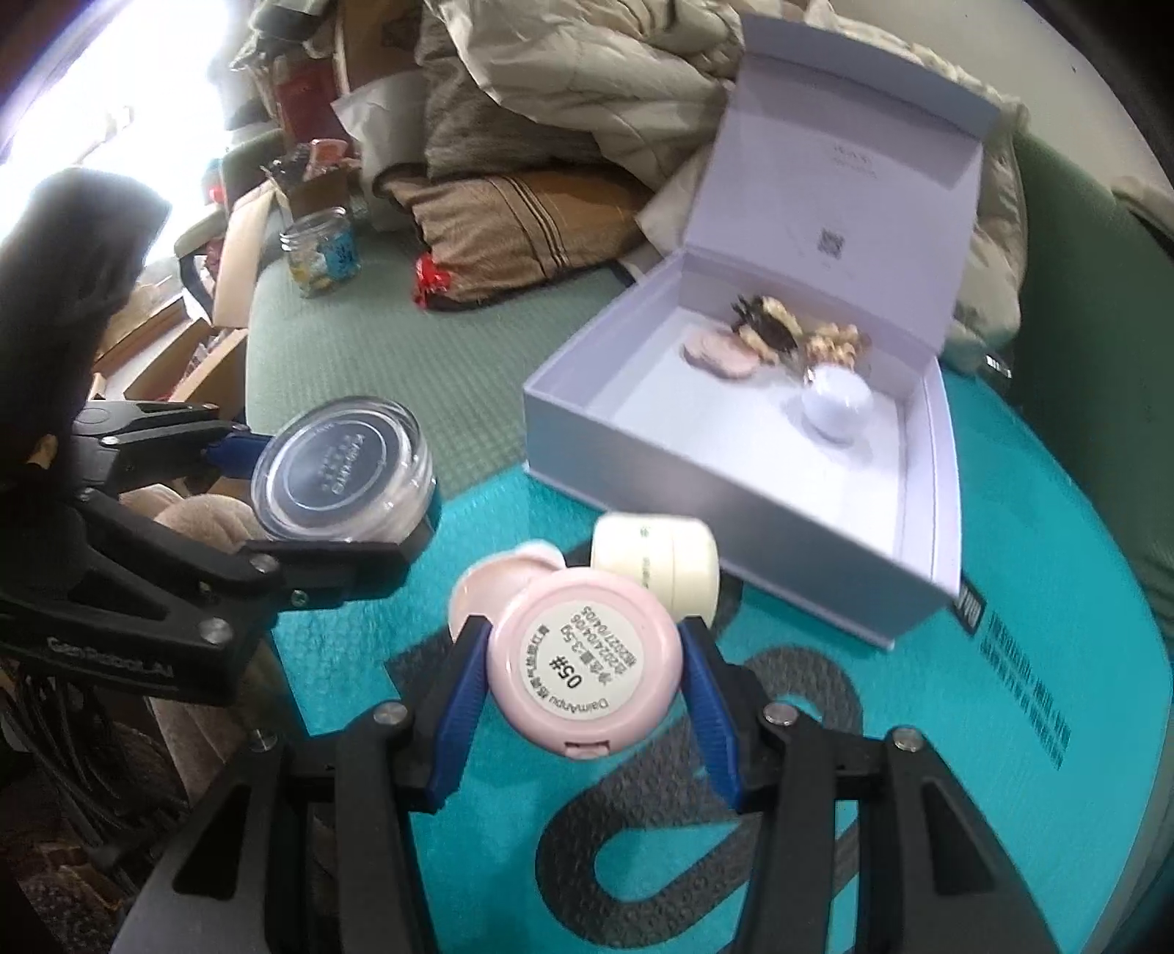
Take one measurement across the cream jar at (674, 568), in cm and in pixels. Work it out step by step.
Physical span ~ 4.8 cm
Opposite edges: (590, 557), (720, 575)
Span in pixels = sqrt((720 - 590)**2 + (575 - 557)**2) = 131 px
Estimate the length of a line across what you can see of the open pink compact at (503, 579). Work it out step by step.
Physical span ~ 5.5 cm
Opposite edges: (448, 624), (548, 543)
Span in pixels = sqrt((548 - 448)**2 + (624 - 543)**2) = 129 px
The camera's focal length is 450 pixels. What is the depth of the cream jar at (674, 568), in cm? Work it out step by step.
Distance from the camera = focal length * physical span / span in pixels = 450 * 4.8 / 131 = 16.5 cm
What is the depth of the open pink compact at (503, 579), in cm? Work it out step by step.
Distance from the camera = focal length * physical span / span in pixels = 450 * 5.5 / 129 = 19.2 cm
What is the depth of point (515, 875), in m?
0.133
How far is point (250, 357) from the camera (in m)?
0.326
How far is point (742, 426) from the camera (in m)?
0.263
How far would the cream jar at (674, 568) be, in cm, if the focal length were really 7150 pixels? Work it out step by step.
Distance from the camera = focal length * physical span / span in pixels = 7150 * 4.8 / 131 = 262.0 cm
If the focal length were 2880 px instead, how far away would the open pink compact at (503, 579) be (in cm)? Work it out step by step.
Distance from the camera = focal length * physical span / span in pixels = 2880 * 5.5 / 129 = 122.8 cm
